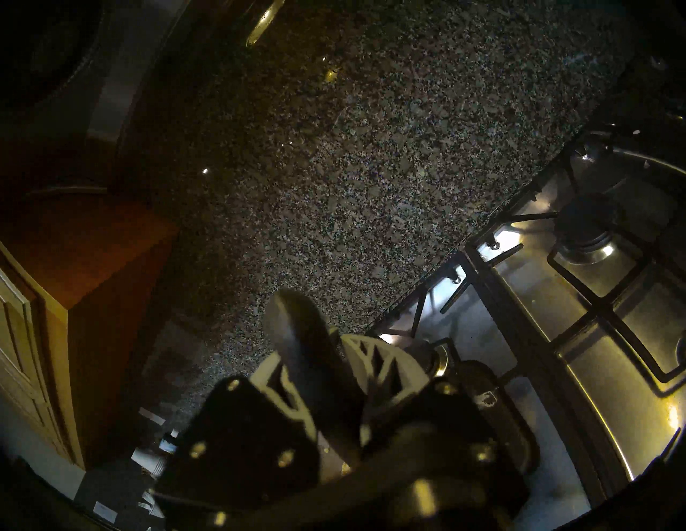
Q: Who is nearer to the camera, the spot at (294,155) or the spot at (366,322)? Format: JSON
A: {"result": "spot at (294,155)"}
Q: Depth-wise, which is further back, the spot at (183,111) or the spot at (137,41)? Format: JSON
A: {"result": "spot at (183,111)"}
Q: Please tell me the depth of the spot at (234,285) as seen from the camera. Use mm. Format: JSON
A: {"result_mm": 568}
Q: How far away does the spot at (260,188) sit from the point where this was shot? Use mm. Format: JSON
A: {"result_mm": 465}
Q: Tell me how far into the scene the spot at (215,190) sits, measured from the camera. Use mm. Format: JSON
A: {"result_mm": 469}
